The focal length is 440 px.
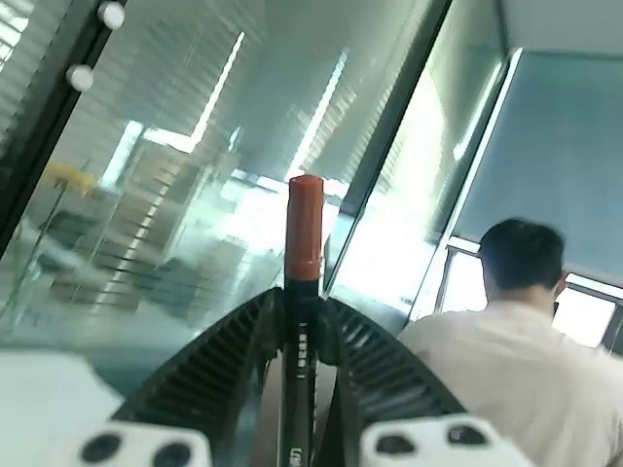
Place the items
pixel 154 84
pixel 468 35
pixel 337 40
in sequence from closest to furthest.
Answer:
pixel 154 84 → pixel 337 40 → pixel 468 35

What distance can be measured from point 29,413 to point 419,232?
162.9 centimetres

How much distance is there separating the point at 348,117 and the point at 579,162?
136.6 centimetres

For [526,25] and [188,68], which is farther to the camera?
[526,25]

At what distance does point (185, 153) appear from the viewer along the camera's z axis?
0.849 m

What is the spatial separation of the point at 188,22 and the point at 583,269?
6.134 feet

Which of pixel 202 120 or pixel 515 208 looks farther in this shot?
pixel 515 208

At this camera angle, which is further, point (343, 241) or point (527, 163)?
point (527, 163)

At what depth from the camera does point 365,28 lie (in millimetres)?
1210

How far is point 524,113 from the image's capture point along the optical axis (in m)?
2.210

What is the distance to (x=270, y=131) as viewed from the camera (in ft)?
3.346

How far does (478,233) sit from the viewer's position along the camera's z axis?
7.145 feet

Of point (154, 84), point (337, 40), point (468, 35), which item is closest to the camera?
point (154, 84)

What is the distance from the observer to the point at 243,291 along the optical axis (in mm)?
1104

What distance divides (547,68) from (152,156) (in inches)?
83.43

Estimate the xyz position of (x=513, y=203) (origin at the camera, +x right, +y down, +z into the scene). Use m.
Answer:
(0.928, -0.147, 2.134)

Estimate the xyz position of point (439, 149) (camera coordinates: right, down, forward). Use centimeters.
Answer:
(50.1, -36.2, 187.4)

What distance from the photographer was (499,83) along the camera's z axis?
2.244 meters

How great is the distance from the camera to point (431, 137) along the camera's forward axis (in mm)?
1777

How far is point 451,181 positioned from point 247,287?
1.321m

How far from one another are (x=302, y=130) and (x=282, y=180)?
13.6cm

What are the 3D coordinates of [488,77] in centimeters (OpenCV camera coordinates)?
(78.2, -73.9, 207.7)

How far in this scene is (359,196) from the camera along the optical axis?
1.444 metres
